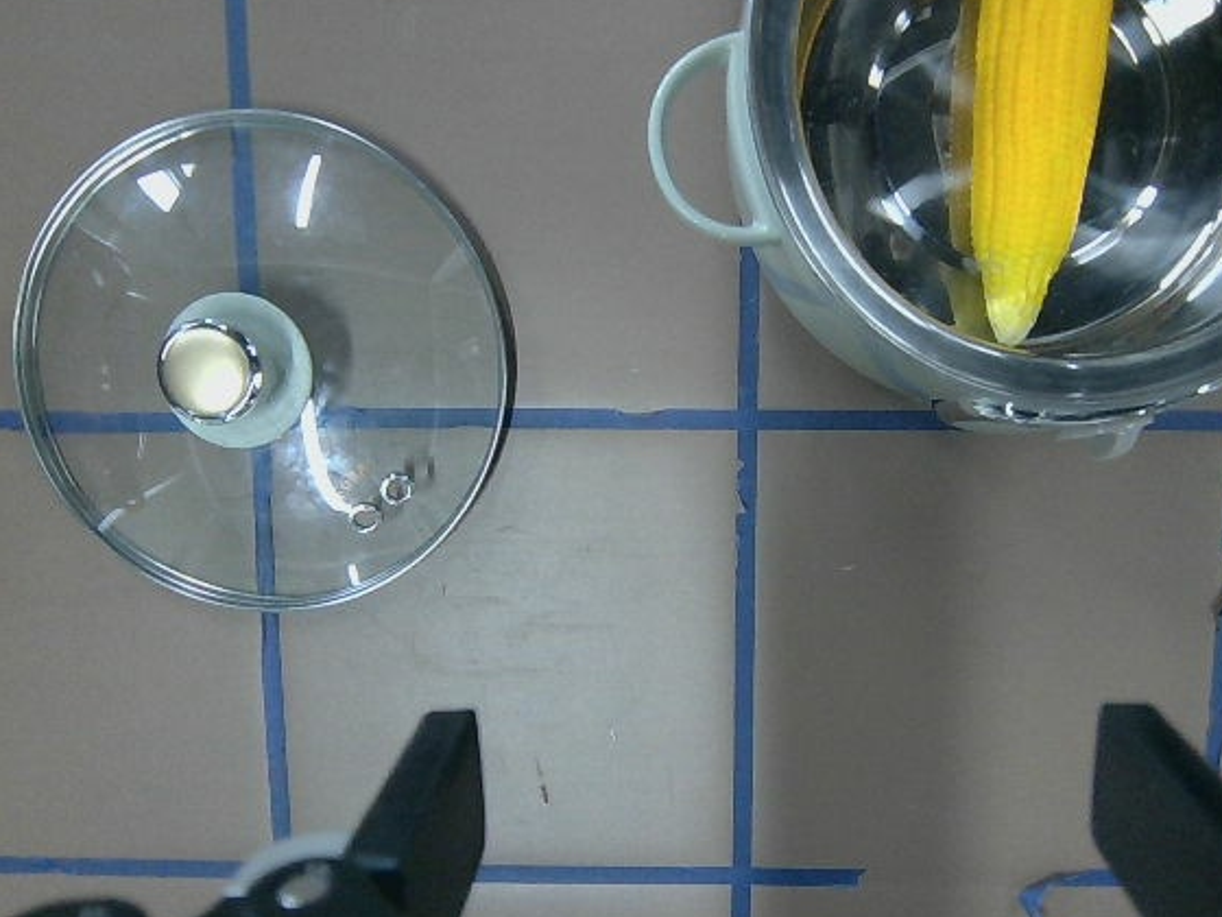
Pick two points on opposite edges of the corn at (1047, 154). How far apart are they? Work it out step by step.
Actual size ~ 4.3 cm
Edge pixels: (974, 151), (1089, 157)
Size in pixels = sqrt((1089 - 974)**2 + (157 - 151)**2) = 115 px
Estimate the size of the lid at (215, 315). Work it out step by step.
Actual size ~ 22.9 cm
Edge pixels: (76, 182), (444, 534)
Size in pixels = sqrt((444 - 76)**2 + (534 - 182)**2) = 509 px
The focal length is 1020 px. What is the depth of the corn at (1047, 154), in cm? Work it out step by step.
Depth = focal length * actual size / size in pixels = 1020 * 4.3 / 115 = 38.1 cm
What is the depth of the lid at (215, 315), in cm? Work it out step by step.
Depth = focal length * actual size / size in pixels = 1020 * 22.9 / 509 = 45.9 cm
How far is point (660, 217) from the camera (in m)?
0.47
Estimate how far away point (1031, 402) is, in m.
0.35
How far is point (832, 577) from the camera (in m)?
0.48
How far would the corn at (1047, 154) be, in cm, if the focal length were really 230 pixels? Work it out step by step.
Depth = focal length * actual size / size in pixels = 230 * 4.3 / 115 = 8.6 cm
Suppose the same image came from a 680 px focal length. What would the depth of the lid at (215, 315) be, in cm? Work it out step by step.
Depth = focal length * actual size / size in pixels = 680 * 22.9 / 509 = 30.6 cm
